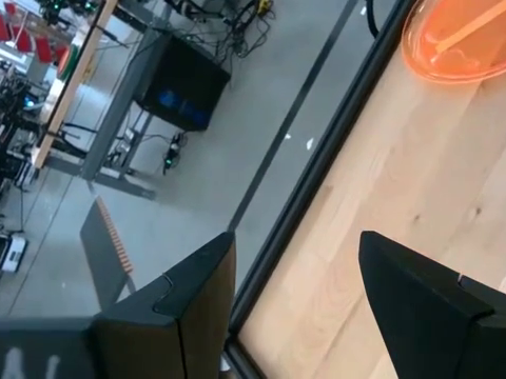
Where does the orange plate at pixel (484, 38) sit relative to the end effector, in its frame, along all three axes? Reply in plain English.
It needs 200 mm right, 84 mm up and 262 mm forward.
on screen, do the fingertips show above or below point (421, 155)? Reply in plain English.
In the photo, the fingertips are below point (421, 155).
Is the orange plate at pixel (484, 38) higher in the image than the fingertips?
Yes.
